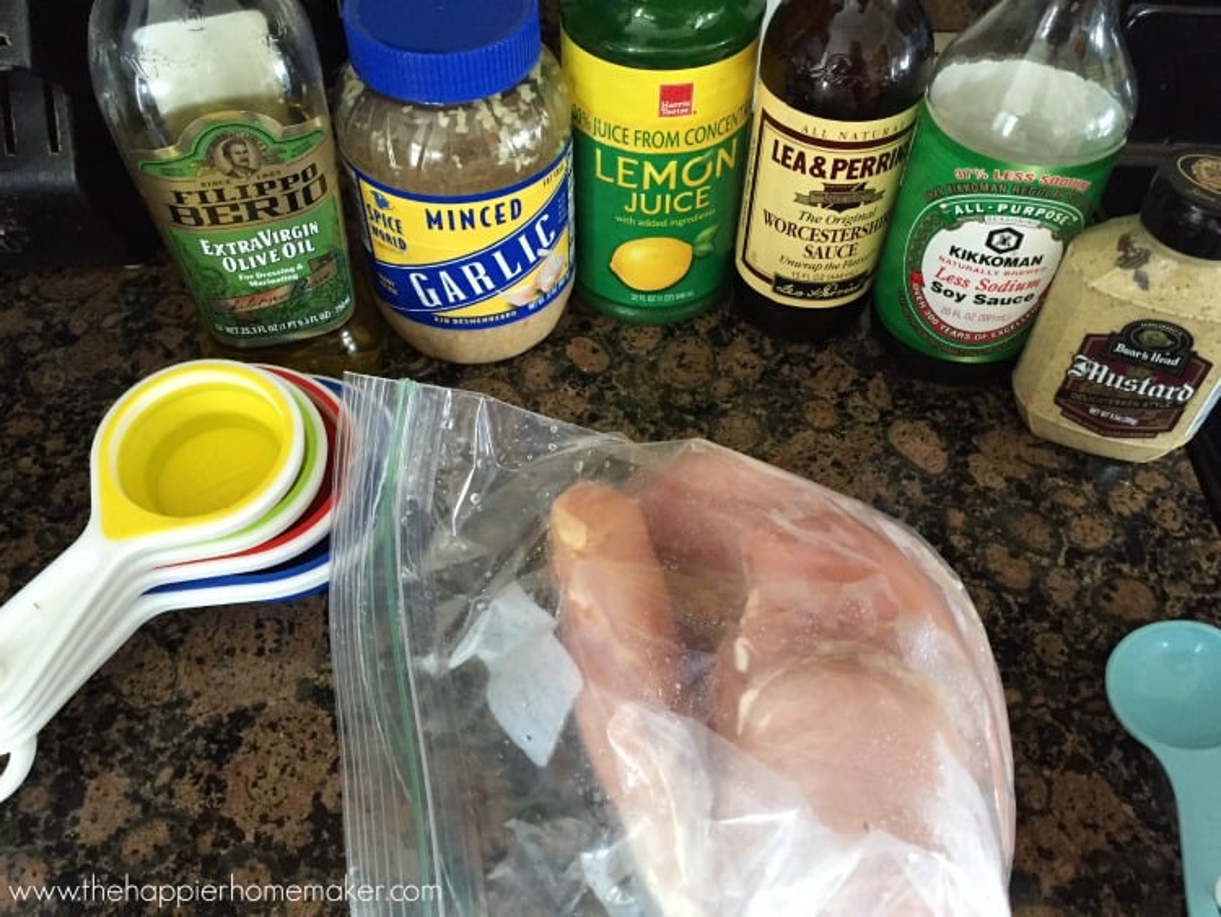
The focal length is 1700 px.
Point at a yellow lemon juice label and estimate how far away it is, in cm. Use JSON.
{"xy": [658, 181], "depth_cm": 69.2}
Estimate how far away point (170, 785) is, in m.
0.617
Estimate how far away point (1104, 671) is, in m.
0.645
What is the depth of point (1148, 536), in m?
0.688
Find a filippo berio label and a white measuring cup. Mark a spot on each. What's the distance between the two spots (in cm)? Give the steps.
Filippo berio label: pixel (254, 225), depth: about 65.9 cm
White measuring cup: pixel (271, 552), depth: about 62.2 cm
Offset across the image: about 12.6 cm
Depth offset = 65.9 - 62.2 = 3.7 cm
Distance = sqrt(offset across the image^2 + depth offset^2) = sqrt(12.6^2 + 3.7^2) = 13.1 cm
